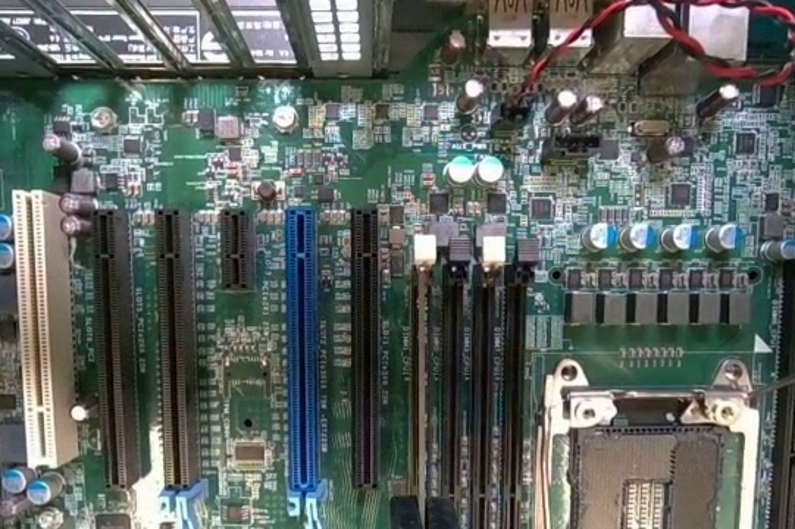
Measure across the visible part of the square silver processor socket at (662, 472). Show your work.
Real size ≈ 7.7 cm
Opposite edges: (534, 472), (756, 472)
Apparent size = 756 − 534 = 222 px
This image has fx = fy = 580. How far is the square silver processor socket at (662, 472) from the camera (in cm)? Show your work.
Depth = focal length × real size ÷ apparent size = 580 × 7.7 ÷ 222 = 20.1 cm
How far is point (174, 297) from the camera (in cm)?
18.1
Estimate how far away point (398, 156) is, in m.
0.185
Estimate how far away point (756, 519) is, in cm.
19.9
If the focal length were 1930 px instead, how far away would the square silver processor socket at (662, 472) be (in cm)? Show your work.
Depth = focal length × real size ÷ apparent size = 1930 × 7.7 ÷ 222 = 66.9 cm
